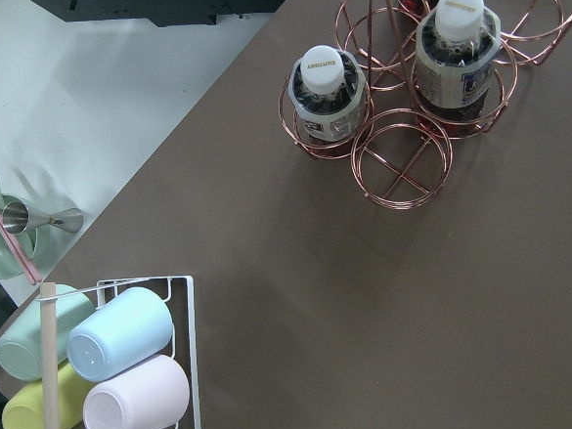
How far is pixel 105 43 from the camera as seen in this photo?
0.731 m

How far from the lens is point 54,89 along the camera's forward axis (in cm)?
75.0

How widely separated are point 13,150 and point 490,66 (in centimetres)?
74.3

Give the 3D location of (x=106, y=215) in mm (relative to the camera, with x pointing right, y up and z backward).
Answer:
(-239, -1, -603)

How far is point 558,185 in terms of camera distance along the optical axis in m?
0.470

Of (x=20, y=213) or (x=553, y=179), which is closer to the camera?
(x=553, y=179)

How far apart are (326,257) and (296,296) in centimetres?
5.8

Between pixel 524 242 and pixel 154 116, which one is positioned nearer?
pixel 524 242

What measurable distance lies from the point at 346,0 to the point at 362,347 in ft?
1.315

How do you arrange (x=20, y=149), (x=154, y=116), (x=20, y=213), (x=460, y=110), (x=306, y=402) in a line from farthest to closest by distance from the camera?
1. (x=20, y=149)
2. (x=154, y=116)
3. (x=20, y=213)
4. (x=306, y=402)
5. (x=460, y=110)

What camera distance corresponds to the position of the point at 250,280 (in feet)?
1.799

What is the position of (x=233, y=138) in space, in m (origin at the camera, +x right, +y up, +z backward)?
(-0.065, 0.095, -0.563)

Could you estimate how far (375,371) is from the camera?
50.6cm

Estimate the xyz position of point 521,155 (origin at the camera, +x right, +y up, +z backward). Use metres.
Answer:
(0.249, 0.062, -0.480)

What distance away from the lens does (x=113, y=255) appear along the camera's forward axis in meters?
0.597

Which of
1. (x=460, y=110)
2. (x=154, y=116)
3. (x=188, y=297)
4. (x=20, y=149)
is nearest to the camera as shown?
(x=460, y=110)

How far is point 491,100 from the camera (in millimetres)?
489

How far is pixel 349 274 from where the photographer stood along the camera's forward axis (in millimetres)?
519

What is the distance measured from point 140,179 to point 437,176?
14.48 inches

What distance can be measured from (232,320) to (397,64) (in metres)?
0.356

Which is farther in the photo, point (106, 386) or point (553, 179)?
point (553, 179)

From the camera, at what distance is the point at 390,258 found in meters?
0.508

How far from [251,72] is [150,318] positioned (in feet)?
1.023
